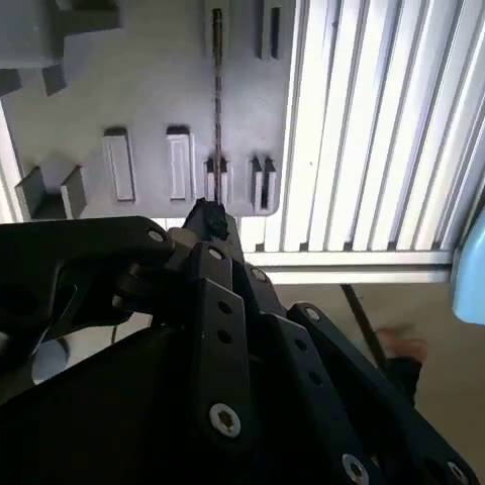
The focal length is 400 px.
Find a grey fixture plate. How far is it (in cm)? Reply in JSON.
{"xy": [138, 78], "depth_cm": 28.2}
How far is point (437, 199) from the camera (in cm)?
33.5
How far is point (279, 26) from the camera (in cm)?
24.9
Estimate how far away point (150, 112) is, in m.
0.294
